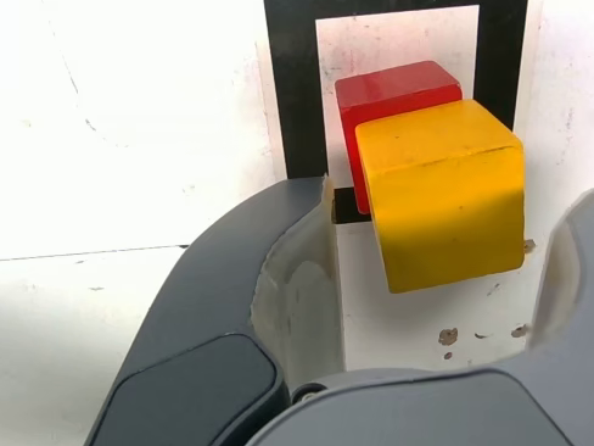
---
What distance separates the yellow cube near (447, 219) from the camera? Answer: 12.6 cm.
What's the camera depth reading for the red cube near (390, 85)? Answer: 16.2 cm.
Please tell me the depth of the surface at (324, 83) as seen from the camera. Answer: 18.8 cm.
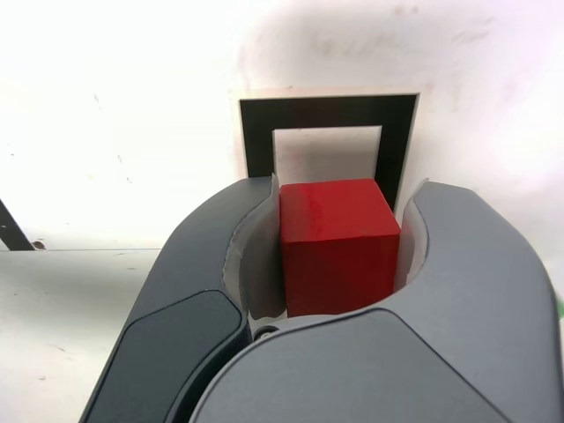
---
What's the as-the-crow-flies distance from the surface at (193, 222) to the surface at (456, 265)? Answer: 6.7 cm.
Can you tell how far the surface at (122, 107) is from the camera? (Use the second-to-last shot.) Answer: 19.5 cm.
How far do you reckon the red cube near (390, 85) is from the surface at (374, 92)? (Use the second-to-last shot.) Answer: 0.7 cm.
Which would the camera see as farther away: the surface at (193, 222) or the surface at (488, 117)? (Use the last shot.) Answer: The surface at (488, 117).
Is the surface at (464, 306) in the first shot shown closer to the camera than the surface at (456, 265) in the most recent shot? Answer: No.
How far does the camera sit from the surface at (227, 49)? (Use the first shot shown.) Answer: 18.3 cm.
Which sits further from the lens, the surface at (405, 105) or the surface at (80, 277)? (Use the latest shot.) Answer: The surface at (80, 277).
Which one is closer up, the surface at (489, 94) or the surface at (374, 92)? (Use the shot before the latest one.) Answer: The surface at (374, 92).
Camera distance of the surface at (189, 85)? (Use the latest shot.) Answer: 18.4 cm.
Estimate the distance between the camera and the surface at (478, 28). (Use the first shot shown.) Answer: 17.6 cm.
